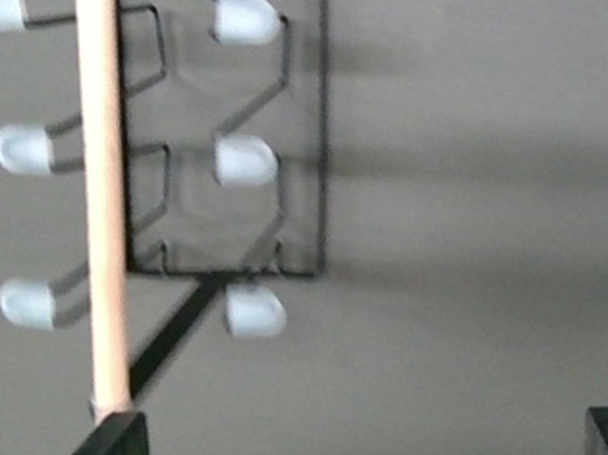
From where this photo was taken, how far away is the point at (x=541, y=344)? 0.498 m.
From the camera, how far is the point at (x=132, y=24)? 0.483 m.
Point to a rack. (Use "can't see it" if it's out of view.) (x=298, y=91)
